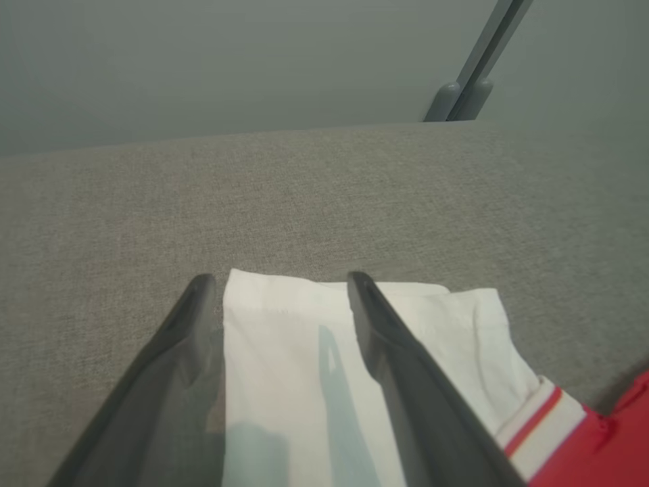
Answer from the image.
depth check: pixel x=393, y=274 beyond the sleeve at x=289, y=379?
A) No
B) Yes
B
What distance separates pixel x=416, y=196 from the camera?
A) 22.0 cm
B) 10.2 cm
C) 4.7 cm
A
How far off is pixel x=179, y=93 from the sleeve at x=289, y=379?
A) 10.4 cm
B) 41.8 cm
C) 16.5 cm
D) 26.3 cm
B
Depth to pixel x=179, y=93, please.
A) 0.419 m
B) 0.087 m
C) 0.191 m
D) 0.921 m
A
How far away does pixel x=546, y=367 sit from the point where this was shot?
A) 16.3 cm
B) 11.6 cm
A
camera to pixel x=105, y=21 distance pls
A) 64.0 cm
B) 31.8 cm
B
